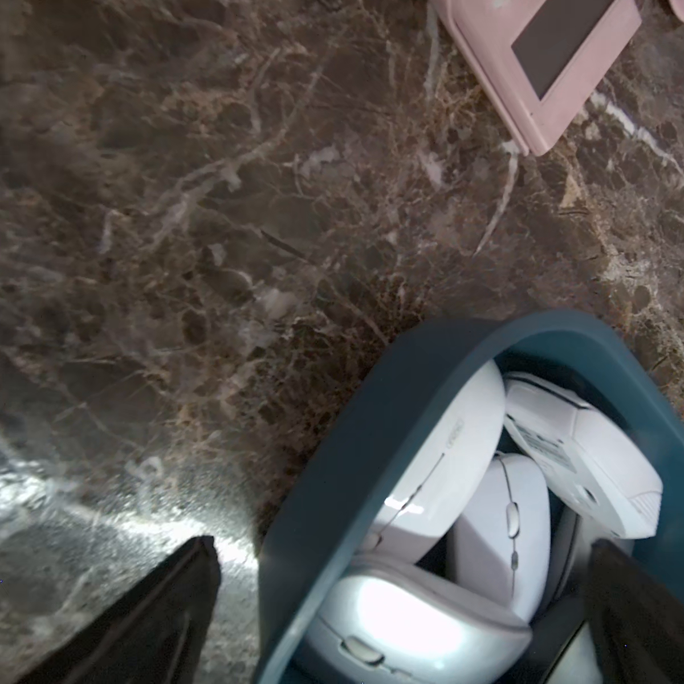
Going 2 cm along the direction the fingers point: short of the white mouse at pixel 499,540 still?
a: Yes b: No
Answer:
a
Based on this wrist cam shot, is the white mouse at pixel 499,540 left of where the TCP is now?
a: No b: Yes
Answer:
a
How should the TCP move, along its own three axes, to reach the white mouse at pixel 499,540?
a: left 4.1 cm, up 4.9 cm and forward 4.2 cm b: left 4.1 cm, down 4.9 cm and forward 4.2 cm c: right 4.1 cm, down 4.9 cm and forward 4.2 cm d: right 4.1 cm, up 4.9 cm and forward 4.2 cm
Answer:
c
